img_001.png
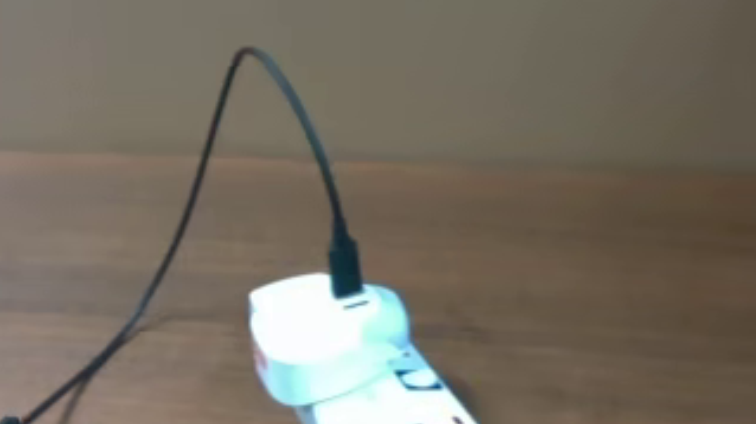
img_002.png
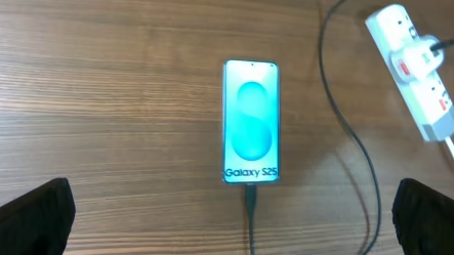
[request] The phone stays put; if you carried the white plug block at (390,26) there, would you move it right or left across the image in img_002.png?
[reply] left
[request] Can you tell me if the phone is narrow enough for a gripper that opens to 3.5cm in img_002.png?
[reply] nope
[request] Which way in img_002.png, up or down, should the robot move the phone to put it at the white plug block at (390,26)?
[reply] up
